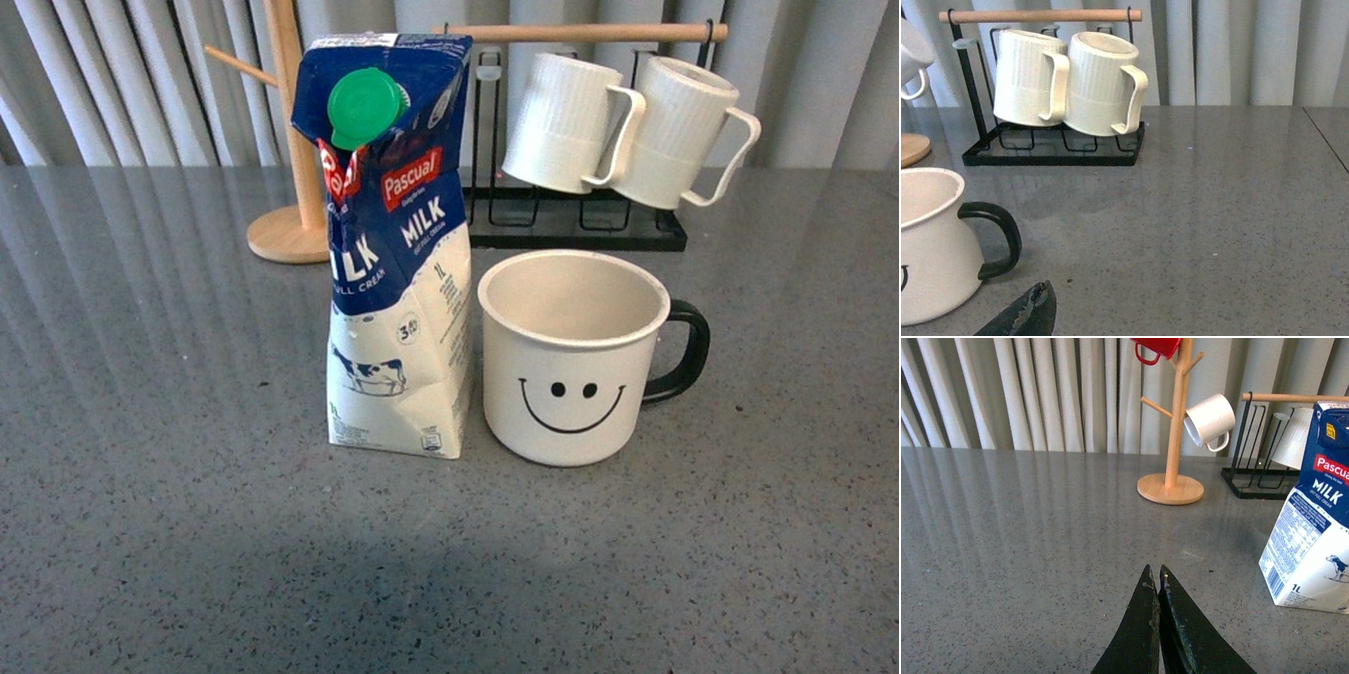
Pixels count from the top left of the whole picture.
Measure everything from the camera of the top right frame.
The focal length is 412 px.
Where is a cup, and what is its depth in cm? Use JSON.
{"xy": [907, 244], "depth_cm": 25.7}
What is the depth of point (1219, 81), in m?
0.703
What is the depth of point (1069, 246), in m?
0.368
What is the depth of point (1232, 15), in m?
0.657
